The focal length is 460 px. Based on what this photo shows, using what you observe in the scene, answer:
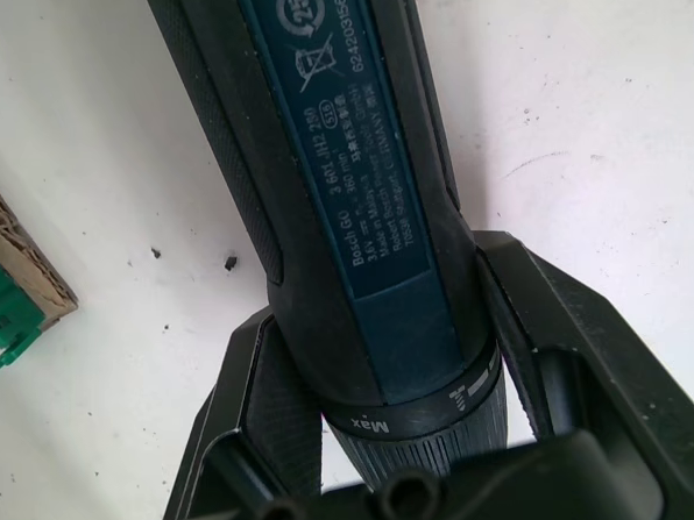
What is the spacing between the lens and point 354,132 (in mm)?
61

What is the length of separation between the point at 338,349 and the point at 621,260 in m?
0.076

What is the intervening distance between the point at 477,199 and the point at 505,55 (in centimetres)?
3.0

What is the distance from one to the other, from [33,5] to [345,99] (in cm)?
6.4

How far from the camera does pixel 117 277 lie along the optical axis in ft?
0.365

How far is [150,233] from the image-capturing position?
0.104 meters

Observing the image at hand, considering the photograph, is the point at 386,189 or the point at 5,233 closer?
the point at 386,189

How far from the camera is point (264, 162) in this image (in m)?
0.063

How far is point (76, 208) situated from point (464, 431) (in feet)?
0.313

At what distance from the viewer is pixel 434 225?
6.9 cm

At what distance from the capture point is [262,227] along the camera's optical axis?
0.223 ft

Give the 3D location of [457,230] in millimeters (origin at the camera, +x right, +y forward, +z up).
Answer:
(17, 72, 5)

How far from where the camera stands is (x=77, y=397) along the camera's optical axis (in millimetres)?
136

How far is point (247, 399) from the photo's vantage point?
0.220 feet

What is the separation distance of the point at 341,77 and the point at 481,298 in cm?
4.4

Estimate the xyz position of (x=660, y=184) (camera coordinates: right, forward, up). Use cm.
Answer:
(6.9, 9.8, 1.7)

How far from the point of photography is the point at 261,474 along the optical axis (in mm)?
67

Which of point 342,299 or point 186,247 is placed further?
point 186,247

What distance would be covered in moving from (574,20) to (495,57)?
16 millimetres

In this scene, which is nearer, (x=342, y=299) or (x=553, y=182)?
(x=342, y=299)

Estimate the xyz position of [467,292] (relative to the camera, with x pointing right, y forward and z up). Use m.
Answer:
(0.020, 0.076, -0.005)
